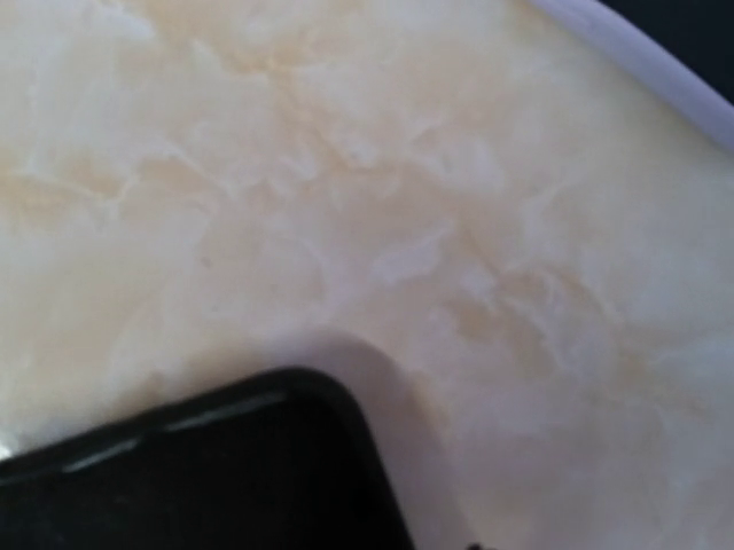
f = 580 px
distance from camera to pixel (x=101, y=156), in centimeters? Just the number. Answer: 11.4
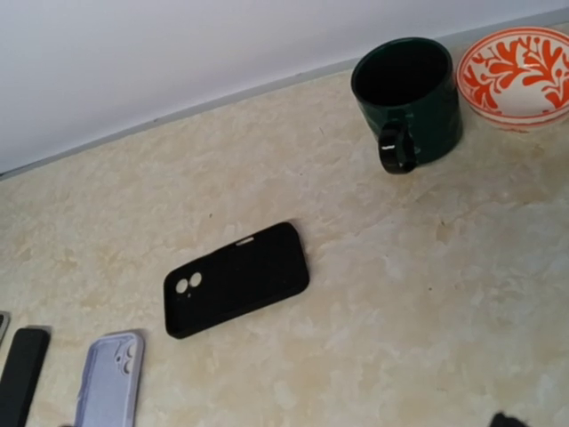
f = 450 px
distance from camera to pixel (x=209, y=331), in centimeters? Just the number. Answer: 41.9
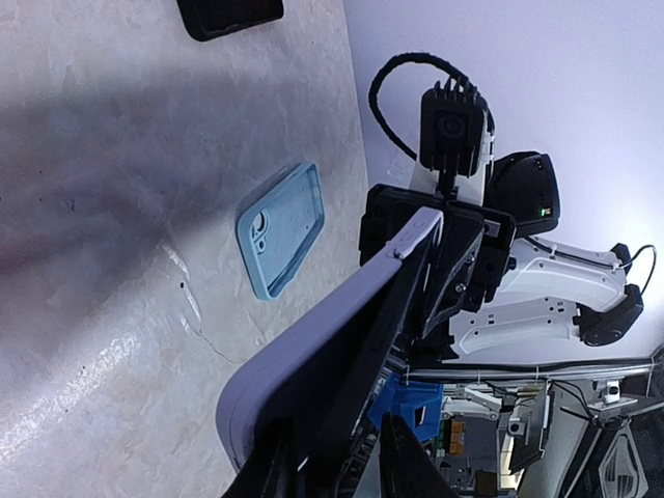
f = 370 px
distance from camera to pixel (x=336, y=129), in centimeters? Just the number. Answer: 48.6
